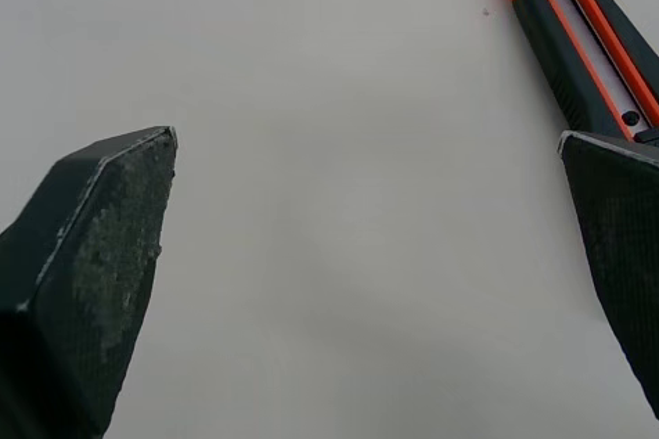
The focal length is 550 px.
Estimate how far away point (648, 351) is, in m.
0.072
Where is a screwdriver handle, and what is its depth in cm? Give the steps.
Pixel: (586, 105)
Edges: (537, 58), (575, 39)
Span in the image = sqrt((575 - 537)**2 + (58 - 39)**2) = 42 px
Physical span ~ 1.4 cm
Depth = focal length * physical span / span in the image = 550 * 1.4 / 42 = 18.3 cm
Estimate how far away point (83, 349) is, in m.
0.062
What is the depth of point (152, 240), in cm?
8.6
